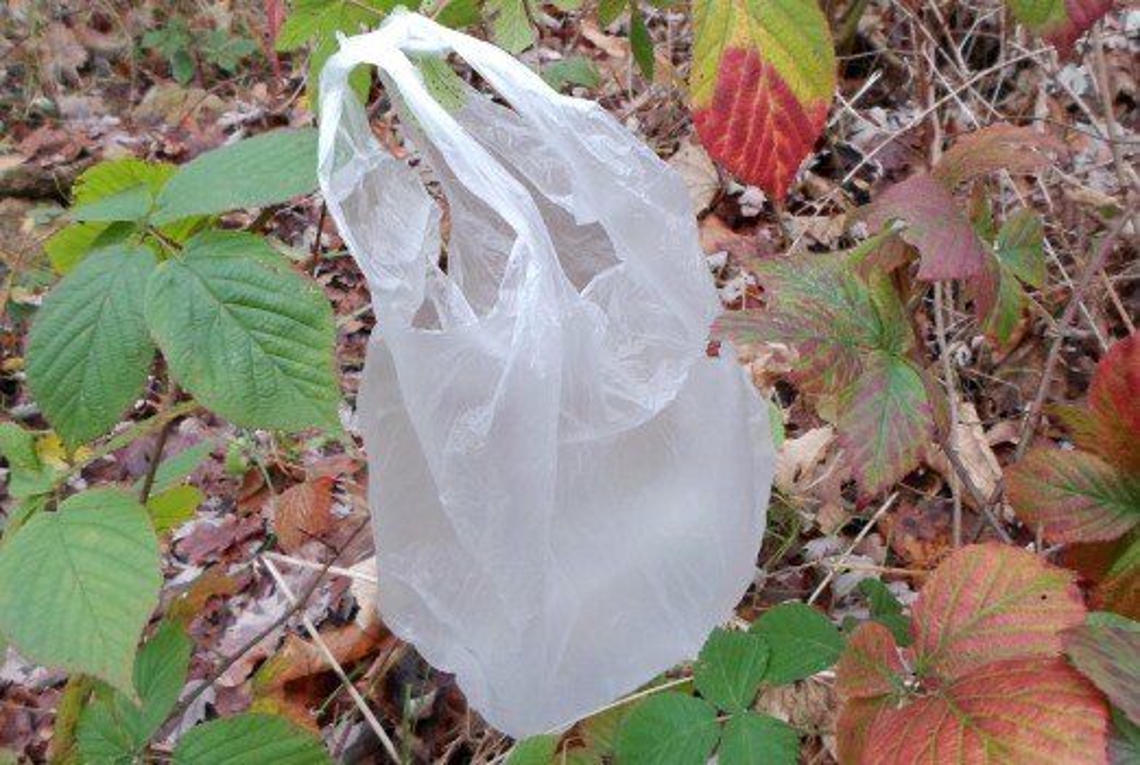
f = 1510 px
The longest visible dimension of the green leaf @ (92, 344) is 11 centimeters.
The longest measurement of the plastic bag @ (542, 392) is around 46 centimeters.
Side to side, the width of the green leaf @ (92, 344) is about 7 centimeters.
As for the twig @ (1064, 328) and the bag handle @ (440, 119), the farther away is the twig.
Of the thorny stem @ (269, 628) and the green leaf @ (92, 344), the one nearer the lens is the green leaf.
